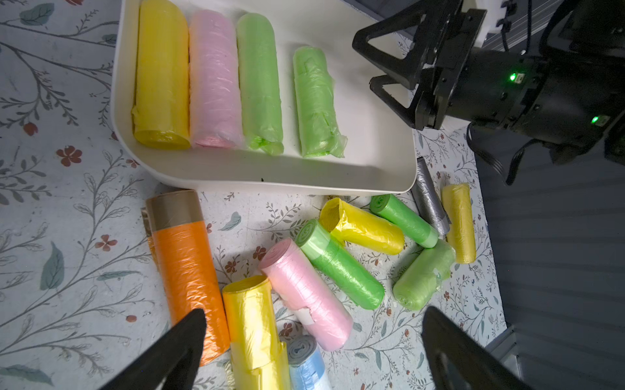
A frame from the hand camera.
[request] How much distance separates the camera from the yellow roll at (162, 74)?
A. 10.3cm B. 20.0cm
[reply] B
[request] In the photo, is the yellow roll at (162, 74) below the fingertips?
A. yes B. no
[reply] B
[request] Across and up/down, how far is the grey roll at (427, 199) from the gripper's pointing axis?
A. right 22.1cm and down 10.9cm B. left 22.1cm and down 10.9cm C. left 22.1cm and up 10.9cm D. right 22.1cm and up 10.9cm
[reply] A
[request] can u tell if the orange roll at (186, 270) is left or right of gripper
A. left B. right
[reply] A
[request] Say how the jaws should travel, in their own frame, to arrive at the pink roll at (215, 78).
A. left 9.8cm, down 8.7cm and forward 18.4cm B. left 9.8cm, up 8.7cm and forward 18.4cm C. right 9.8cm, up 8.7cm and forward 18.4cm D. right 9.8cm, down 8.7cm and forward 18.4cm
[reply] B
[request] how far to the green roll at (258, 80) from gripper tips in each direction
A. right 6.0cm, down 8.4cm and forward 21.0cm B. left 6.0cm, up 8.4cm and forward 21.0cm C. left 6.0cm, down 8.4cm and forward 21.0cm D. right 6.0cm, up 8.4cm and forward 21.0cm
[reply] B
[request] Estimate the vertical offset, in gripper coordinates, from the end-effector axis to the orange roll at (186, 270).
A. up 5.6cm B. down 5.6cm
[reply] B
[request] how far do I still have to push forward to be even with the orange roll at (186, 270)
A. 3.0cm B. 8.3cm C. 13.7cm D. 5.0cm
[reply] B
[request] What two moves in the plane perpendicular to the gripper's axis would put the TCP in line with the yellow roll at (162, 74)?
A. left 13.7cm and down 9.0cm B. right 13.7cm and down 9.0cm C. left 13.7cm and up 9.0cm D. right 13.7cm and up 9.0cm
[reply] C
